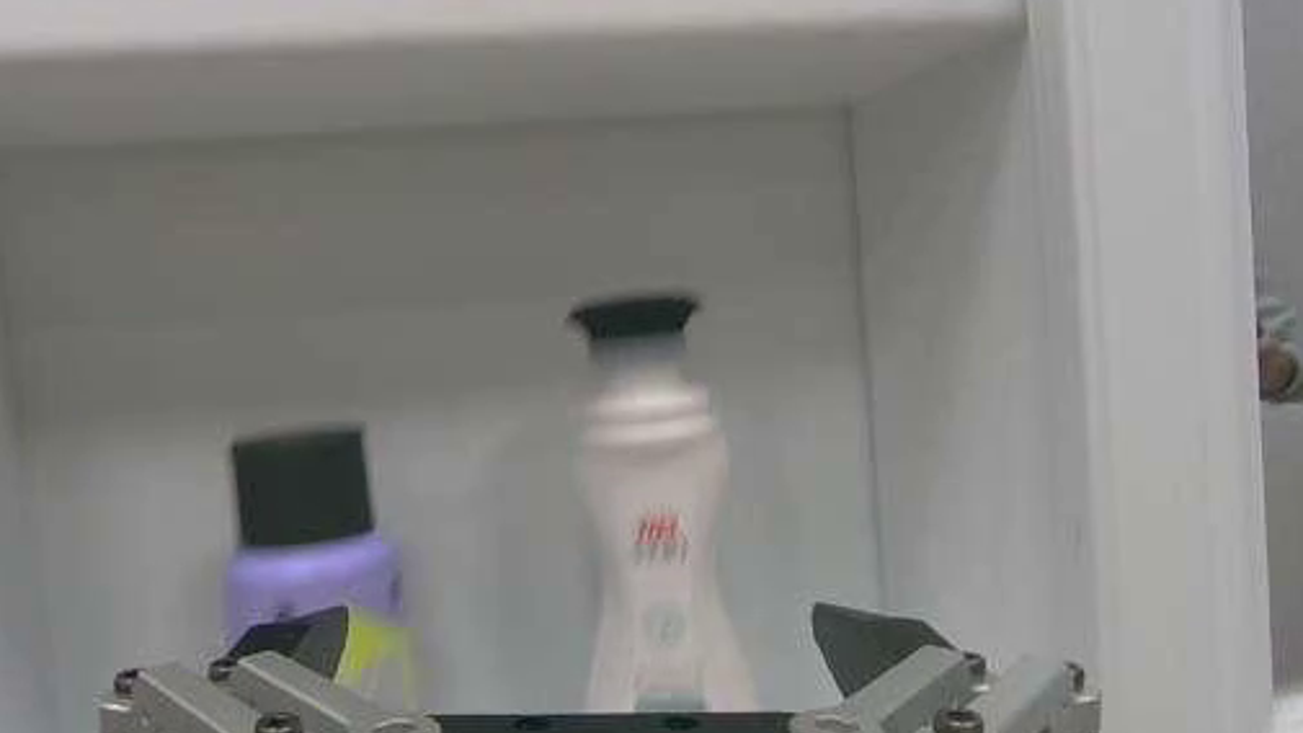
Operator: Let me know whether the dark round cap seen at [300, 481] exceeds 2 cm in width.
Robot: yes
